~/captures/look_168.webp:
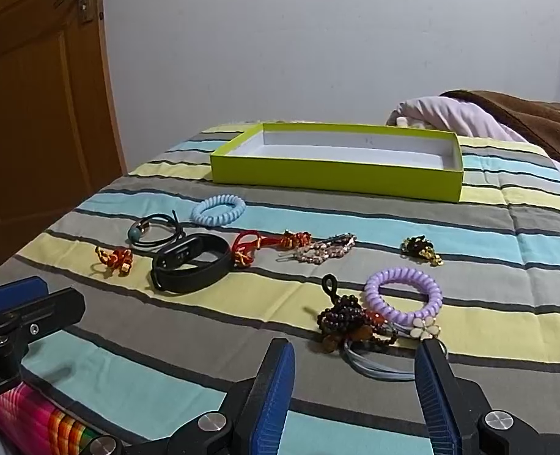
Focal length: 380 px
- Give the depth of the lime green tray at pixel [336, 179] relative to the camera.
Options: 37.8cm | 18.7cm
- 37.8cm
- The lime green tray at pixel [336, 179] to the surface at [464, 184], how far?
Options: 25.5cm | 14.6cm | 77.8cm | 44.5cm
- 14.6cm
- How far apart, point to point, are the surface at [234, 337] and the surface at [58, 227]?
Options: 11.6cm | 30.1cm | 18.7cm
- 30.1cm
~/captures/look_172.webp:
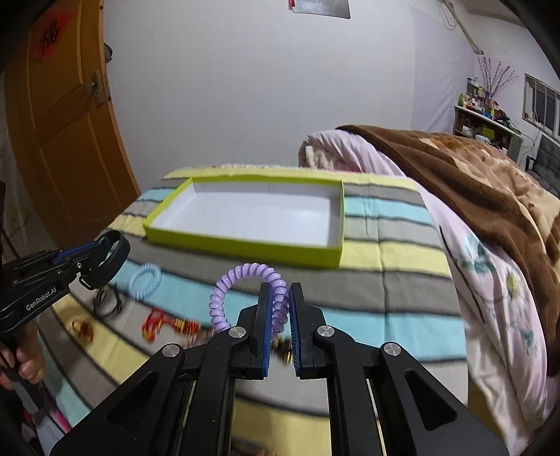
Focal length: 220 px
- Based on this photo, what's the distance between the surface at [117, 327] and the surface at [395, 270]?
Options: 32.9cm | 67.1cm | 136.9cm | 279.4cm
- 32.9cm
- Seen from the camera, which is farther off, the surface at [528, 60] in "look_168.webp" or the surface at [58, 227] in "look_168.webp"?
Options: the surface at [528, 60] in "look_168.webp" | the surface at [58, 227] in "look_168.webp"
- the surface at [528, 60] in "look_168.webp"
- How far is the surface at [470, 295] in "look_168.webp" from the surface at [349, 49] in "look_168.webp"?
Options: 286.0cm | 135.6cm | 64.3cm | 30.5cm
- 135.6cm
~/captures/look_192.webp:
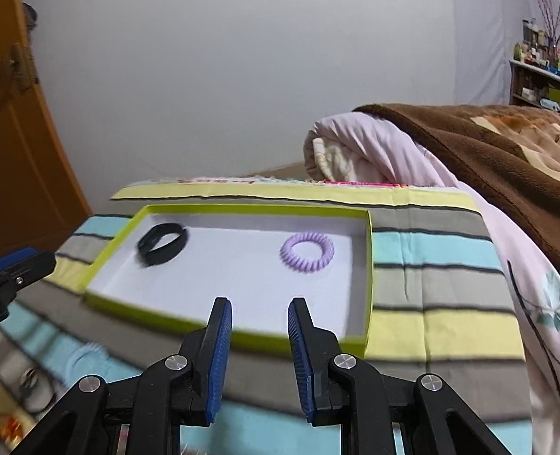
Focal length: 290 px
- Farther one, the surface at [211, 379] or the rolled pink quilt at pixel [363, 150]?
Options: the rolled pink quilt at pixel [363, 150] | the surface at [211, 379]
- the rolled pink quilt at pixel [363, 150]
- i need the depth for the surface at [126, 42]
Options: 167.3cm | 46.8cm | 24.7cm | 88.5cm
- 88.5cm
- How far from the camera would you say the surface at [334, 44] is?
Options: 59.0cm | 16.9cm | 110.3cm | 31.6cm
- 110.3cm
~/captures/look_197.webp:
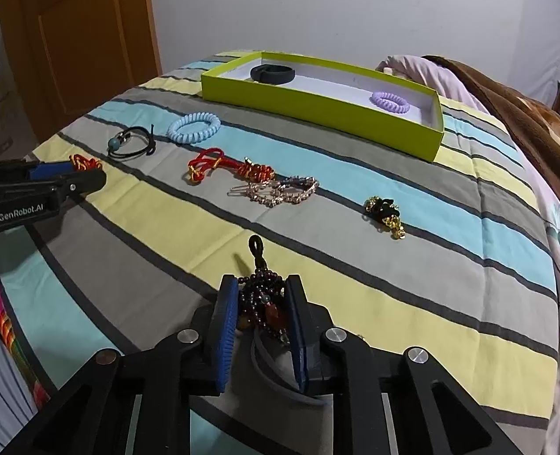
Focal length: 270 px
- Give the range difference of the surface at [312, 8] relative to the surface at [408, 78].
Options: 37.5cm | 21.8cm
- 37.5cm
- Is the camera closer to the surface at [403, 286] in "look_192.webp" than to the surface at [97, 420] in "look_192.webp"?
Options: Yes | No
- No
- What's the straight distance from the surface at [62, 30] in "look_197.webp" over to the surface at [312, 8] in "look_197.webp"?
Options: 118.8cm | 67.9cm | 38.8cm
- 118.8cm
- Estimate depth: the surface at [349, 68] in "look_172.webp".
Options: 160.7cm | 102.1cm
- 102.1cm
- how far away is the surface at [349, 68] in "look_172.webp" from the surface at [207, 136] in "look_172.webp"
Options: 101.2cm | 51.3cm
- 101.2cm
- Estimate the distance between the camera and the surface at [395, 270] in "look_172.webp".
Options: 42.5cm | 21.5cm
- 21.5cm
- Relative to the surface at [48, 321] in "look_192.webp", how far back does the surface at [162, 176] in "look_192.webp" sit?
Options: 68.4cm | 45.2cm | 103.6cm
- 103.6cm
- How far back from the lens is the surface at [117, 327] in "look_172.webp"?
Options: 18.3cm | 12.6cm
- 18.3cm
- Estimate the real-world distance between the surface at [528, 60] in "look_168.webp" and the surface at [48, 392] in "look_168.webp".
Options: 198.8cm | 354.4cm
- 198.8cm
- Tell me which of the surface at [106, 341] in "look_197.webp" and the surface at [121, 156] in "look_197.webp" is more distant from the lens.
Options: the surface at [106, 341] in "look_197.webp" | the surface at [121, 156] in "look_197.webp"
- the surface at [121, 156] in "look_197.webp"
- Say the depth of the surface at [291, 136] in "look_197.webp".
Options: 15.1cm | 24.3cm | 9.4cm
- 24.3cm
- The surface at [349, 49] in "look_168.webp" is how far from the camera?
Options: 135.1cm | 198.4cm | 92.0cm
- 135.1cm
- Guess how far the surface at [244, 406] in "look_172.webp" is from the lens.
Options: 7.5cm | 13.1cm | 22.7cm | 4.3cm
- 13.1cm
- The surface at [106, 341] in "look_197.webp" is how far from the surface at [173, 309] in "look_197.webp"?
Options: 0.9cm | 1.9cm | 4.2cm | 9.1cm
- 4.2cm
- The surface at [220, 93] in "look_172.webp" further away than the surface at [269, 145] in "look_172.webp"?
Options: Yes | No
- No
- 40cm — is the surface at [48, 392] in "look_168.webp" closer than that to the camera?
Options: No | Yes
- Yes
